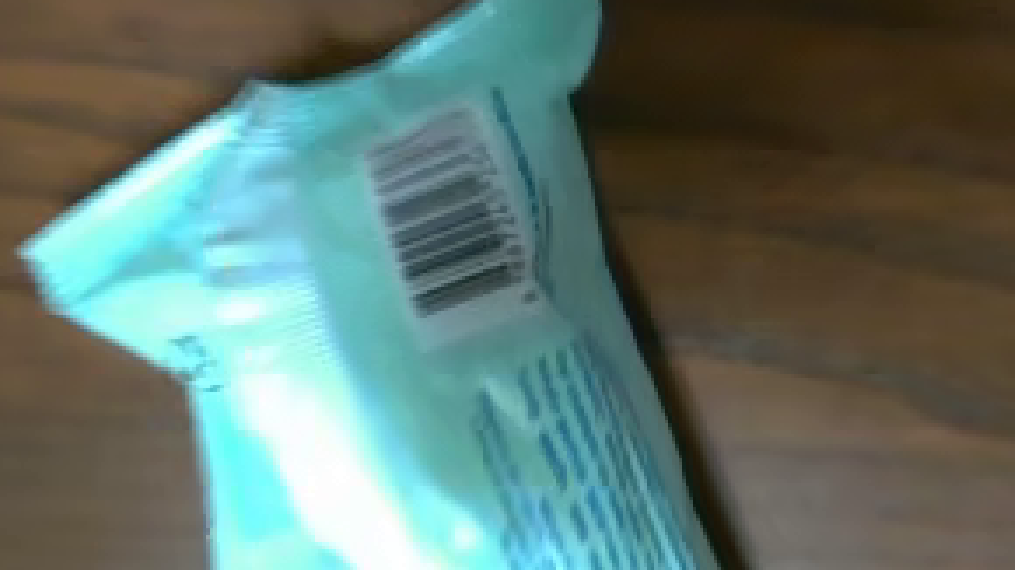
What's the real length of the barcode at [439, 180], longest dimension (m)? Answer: 0.027 meters
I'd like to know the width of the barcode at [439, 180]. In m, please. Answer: 0.017 meters
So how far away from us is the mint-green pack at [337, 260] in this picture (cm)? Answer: 14.6 centimeters
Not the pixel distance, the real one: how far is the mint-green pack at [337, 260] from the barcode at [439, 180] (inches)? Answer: 0.7 inches
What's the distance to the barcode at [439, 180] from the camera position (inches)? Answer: 5.8 inches
